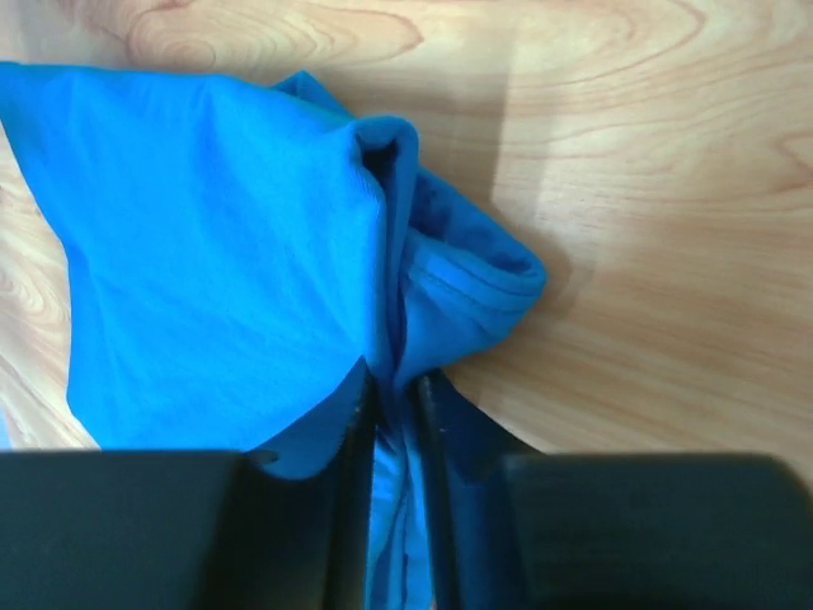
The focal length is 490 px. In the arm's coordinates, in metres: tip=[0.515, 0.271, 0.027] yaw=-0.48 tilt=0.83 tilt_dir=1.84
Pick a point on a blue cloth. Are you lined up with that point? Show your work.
Blue cloth: pixel (261, 238)
Where the gripper would land if lowered vertically: (409, 363)
Gap right in the picture ≈ -0.049 m
Gap up in the picture ≈ 0.036 m
Picture right, in the arm's axes = (cos(yaw), sin(yaw)) = (cos(-0.48), sin(-0.48)) = (0.887, -0.462)
Picture up, in the arm's axes = (-sin(yaw), cos(yaw)) = (0.462, 0.887)
Move = gap right × picture right + gap up × picture up = -0.049 × (0.887, -0.462) + 0.036 × (0.462, 0.887) = (-0.027, 0.055) m
New position = tip + move = (0.515, 0.271) + (-0.027, 0.055) = (0.488, 0.326) m
Length of the move = √((-0.027)² + 0.055²) = 0.061 m
Lined up (within 0.02 m)? 0.061 ≥ 0.02, so no
